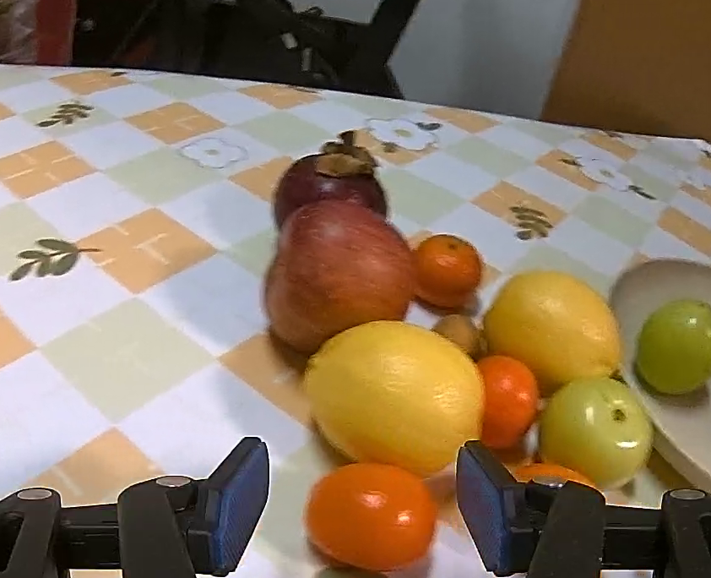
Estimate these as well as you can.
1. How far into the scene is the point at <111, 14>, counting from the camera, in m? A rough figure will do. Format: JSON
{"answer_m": 1.10}
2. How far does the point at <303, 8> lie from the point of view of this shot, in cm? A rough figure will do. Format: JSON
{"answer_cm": 129}
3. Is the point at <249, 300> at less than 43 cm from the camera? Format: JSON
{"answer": true}
